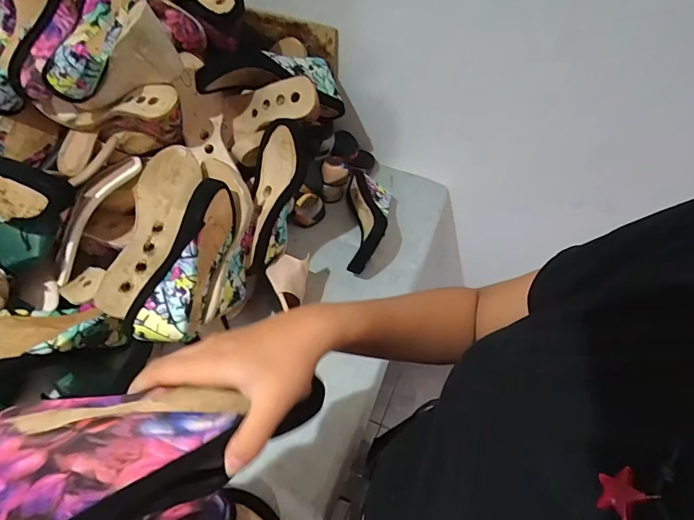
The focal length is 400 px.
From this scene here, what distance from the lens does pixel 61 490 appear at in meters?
0.23

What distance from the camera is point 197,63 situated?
63.4 cm

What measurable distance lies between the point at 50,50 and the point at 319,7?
1.292 ft

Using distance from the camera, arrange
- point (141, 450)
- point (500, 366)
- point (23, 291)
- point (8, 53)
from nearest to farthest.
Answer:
1. point (141, 450)
2. point (500, 366)
3. point (8, 53)
4. point (23, 291)

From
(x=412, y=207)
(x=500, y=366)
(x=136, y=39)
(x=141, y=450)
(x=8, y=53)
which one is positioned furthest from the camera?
(x=412, y=207)

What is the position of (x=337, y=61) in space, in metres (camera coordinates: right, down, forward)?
(-0.018, -0.368, 0.740)

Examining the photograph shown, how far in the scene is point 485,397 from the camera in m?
0.35

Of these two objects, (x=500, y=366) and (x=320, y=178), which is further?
(x=320, y=178)

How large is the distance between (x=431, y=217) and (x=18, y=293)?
0.70 meters

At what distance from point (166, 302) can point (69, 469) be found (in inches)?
10.88

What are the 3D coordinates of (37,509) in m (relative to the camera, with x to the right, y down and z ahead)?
(-0.176, 0.142, 0.227)

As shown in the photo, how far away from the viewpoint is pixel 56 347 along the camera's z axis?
464 mm

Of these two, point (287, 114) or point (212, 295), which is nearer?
point (212, 295)

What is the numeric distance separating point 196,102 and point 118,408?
56.5cm

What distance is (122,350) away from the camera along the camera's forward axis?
57.9 centimetres

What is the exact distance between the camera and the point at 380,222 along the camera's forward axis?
26.30 inches

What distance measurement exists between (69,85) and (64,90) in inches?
0.46

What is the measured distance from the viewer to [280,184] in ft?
1.95

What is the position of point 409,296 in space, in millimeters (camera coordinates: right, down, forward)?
(59, 34, 375)

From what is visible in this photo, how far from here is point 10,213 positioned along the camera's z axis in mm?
518

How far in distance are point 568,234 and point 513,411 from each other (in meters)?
0.69

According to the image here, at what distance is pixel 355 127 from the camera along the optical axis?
0.80 meters

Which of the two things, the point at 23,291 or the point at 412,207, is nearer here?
the point at 23,291
